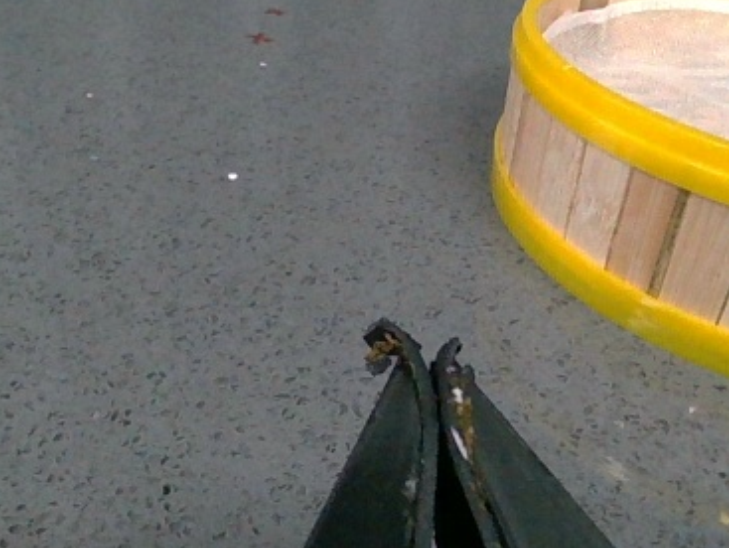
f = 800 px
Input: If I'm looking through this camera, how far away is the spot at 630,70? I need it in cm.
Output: Close to 34.8 cm.
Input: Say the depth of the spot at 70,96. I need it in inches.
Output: About 14.4 in.
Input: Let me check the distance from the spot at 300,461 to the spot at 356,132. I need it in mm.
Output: Just about 188 mm.
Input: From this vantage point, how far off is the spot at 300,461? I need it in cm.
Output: Estimated at 20.0 cm.
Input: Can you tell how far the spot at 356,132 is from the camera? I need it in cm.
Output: Around 35.2 cm.
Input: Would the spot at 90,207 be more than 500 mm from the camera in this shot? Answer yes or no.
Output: No.
